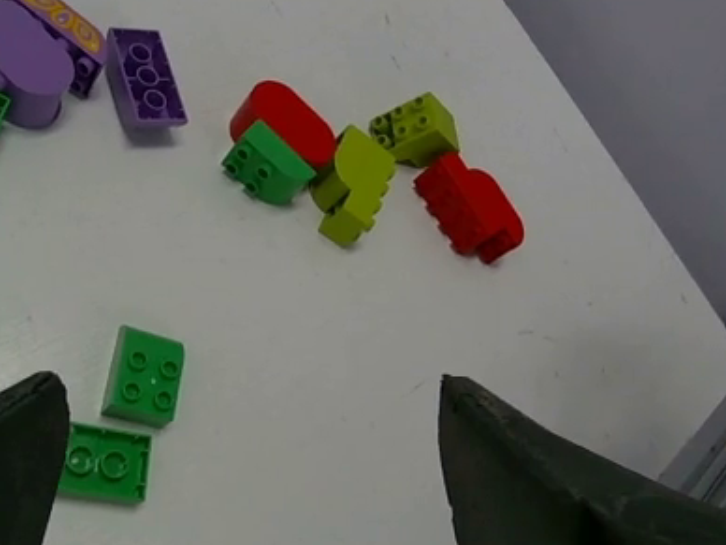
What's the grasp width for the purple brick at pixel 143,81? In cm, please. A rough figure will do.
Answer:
4 centimeters
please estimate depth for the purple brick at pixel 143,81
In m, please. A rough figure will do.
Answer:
0.42 meters
